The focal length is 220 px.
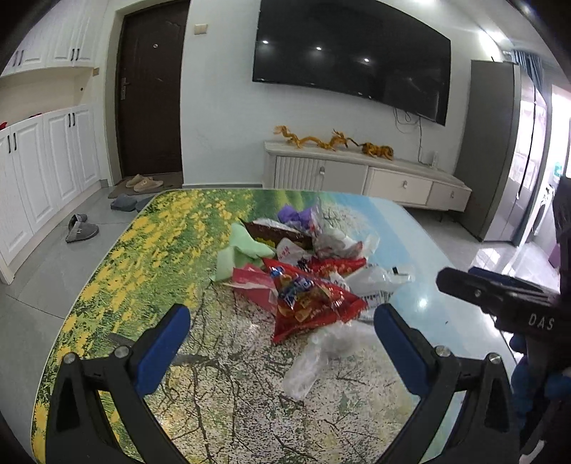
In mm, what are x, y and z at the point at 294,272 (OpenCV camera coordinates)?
(10, 27, 184)

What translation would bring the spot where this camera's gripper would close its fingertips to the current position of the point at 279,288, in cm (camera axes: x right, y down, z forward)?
(-0.2, 0.6, 5.5)

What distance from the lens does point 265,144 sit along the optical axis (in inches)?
49.68

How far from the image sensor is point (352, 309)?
0.17 metres

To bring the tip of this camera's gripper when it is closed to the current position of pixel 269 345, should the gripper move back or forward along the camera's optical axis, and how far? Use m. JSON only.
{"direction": "forward", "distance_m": 0.056}

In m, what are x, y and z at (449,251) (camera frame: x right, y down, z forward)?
(1.178, 0.075, 1.214)

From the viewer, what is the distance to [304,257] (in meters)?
0.27

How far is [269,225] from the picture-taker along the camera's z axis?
0.944ft

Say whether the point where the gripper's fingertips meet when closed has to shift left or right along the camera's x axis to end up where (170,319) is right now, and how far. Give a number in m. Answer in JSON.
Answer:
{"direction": "left", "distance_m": 0.050}

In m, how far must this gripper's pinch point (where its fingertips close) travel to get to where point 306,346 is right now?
0.07

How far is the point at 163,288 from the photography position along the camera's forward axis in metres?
0.23

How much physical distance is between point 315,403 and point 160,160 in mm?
2381

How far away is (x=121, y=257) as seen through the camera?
26.2cm

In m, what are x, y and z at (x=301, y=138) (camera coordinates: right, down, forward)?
(0.132, -0.698, 1.384)

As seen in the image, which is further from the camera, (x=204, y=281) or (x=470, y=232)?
(x=470, y=232)

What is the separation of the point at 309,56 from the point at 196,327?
4.929ft

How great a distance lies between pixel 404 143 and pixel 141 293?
6.241 ft

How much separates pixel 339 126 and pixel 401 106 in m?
0.54

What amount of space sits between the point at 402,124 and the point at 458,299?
1661mm

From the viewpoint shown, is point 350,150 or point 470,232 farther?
point 470,232

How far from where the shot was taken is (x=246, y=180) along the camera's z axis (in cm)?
153.3

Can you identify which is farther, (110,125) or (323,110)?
(110,125)

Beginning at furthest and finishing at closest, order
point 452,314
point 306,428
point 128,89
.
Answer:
point 128,89, point 452,314, point 306,428

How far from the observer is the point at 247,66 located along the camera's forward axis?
1.06 meters

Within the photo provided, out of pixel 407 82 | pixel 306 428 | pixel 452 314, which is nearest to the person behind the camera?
pixel 306 428

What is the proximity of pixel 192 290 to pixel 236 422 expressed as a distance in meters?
0.15

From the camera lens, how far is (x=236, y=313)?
0.702 feet
